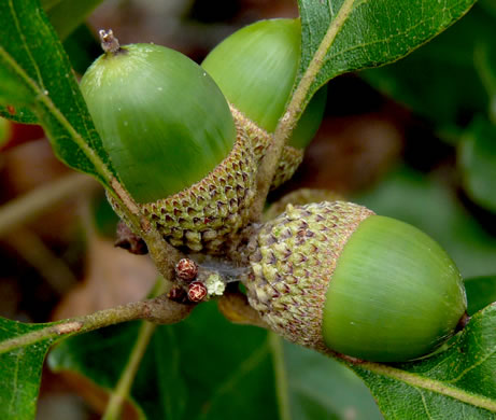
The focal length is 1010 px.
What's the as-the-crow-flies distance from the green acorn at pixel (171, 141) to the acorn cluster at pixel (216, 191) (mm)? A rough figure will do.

9 millimetres.

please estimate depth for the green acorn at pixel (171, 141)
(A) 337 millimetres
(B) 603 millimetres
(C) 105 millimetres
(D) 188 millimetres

C

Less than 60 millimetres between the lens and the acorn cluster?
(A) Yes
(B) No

B

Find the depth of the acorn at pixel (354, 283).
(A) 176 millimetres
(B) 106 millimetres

B

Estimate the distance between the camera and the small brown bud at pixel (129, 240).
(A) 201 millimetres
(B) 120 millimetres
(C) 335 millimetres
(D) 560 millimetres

B

